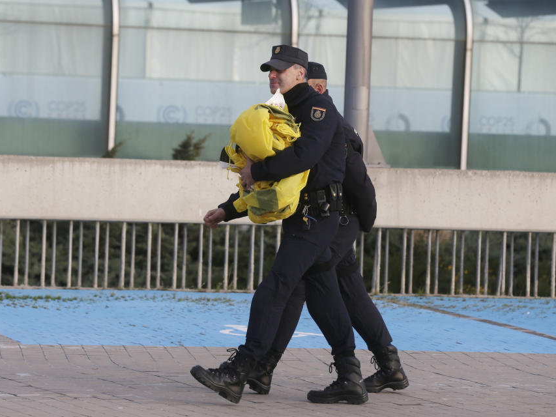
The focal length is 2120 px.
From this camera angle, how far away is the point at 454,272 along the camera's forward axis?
793 inches

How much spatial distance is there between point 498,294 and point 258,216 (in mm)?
10652

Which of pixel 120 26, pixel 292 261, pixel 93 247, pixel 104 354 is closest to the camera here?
pixel 292 261

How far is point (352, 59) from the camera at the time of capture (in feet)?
62.0

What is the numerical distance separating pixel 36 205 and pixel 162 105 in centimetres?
687

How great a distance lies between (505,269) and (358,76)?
277 cm

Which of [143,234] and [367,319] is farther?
[143,234]

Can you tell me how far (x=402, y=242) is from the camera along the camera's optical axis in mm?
20578

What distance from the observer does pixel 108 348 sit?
12.6m

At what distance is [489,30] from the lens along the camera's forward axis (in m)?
25.9

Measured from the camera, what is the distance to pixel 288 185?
376 inches

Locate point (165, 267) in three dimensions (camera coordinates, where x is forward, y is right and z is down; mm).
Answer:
(20000, -1066, 558)

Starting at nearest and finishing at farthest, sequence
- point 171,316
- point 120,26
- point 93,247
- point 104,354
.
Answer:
point 104,354 → point 171,316 → point 93,247 → point 120,26

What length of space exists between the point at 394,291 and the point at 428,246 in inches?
38.2

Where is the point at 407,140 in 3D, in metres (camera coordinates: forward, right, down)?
(26.39, 1.61, -0.85)

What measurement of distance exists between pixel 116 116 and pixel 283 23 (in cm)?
228

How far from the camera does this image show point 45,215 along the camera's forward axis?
1872cm

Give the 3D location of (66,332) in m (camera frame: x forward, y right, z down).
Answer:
(13.76, -1.38, 0.81)

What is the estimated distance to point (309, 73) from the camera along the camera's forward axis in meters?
10.7

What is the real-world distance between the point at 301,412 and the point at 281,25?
51.6ft

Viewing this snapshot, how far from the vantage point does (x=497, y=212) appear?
19.9 meters

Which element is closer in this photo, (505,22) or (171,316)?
(171,316)

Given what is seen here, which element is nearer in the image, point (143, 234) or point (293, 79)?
point (293, 79)
